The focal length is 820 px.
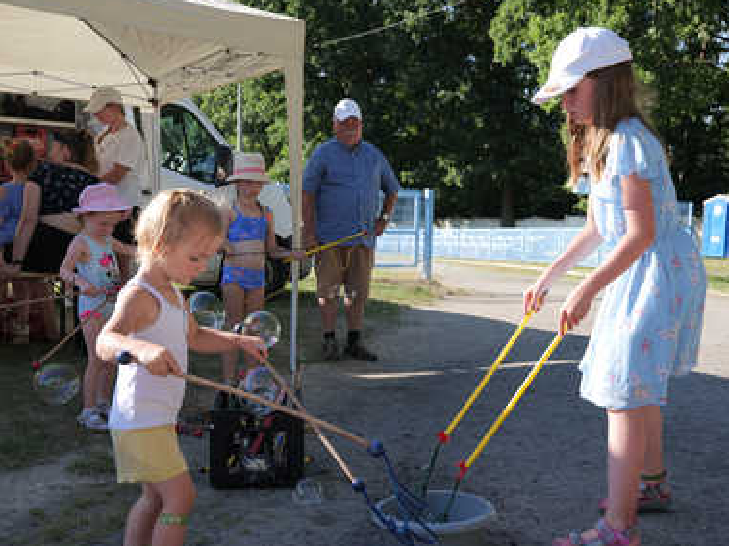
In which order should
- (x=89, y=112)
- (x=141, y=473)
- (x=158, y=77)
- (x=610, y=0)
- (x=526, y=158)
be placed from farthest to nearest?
(x=526, y=158)
(x=610, y=0)
(x=158, y=77)
(x=89, y=112)
(x=141, y=473)

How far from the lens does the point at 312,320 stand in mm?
9633

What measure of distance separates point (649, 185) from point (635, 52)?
77.5ft

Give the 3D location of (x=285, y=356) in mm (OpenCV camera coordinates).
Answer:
(-682, 723, 7055)

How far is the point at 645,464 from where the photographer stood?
11.6 feet

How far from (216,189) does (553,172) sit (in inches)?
1205

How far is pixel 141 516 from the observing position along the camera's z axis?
2.78m

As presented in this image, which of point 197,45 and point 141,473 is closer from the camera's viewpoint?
point 141,473

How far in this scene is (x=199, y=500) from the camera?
371cm

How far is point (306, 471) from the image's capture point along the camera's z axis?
4.06m

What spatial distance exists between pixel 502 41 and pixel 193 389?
26.4 meters

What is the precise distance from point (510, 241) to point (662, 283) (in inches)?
1039

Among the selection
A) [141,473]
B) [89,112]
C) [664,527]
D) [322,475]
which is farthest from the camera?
[89,112]

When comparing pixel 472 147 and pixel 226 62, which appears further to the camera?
pixel 472 147

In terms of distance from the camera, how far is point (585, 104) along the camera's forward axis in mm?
2997

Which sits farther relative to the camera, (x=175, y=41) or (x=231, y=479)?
(x=175, y=41)

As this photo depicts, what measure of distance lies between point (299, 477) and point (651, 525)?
62.8 inches

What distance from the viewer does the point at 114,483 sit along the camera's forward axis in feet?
12.8

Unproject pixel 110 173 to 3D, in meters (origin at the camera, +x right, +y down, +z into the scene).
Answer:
(-2.07, -0.80, 6.70)

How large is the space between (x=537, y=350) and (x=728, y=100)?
30.8 m

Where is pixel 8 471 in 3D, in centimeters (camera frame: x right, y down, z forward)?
(-178, 99, 400)

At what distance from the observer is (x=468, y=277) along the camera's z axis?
1805 centimetres

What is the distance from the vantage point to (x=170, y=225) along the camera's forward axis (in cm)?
259
